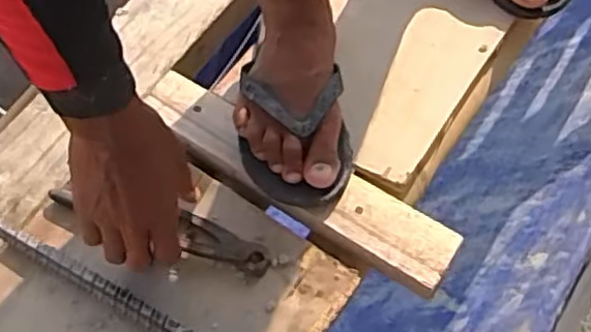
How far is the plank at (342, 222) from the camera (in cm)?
66.0
